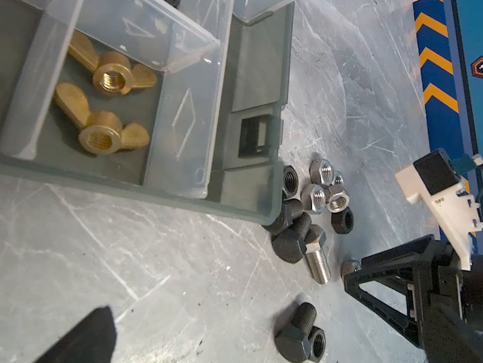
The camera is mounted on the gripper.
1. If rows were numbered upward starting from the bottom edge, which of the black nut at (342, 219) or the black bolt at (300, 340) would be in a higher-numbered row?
the black nut
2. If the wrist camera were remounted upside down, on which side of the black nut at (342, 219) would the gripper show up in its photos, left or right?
right
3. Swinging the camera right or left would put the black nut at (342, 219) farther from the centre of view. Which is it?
left
